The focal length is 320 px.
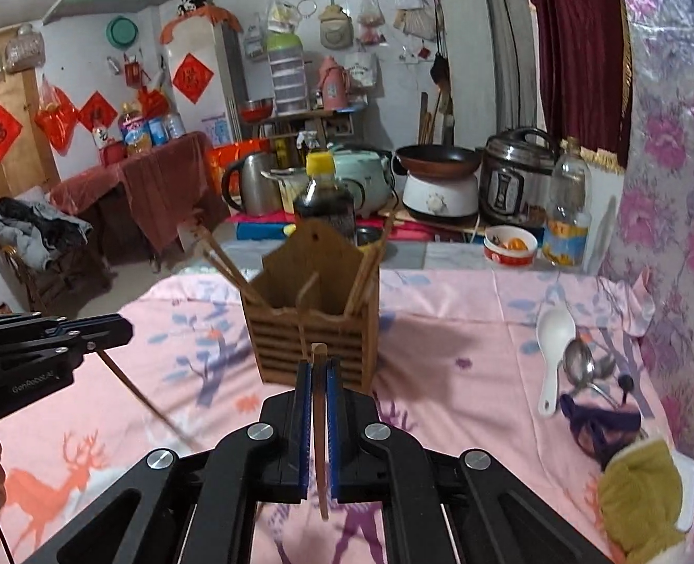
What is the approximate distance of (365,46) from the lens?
1877 millimetres

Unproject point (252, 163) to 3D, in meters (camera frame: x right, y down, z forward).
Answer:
(-0.318, -0.410, 1.020)

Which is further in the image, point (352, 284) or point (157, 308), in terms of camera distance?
point (157, 308)

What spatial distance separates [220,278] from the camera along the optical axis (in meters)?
0.648

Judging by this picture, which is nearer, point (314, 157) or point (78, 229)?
point (314, 157)

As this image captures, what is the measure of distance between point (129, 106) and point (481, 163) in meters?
1.902

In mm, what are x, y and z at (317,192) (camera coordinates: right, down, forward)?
(-33, -104, 361)

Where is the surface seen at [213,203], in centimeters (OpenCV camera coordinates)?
(-96.3, -57.5, 214.3)

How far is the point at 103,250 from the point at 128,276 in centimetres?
37.0

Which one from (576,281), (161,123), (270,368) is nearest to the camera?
(270,368)

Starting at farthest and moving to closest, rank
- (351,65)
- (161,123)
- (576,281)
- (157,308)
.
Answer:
(351,65) → (161,123) → (157,308) → (576,281)

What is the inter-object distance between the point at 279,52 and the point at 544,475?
234.5 centimetres

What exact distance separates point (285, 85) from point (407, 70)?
87.8 centimetres

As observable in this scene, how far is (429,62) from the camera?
1846 millimetres

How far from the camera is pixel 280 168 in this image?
1.066 meters

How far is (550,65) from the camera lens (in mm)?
658

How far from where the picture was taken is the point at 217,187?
205.8 cm

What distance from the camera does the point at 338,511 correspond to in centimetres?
24.0

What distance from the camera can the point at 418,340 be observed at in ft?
1.489

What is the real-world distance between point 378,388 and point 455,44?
2.184 meters

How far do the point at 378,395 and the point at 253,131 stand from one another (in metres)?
2.179

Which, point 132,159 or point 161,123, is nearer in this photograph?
point 132,159

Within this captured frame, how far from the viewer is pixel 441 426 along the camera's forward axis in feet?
1.035
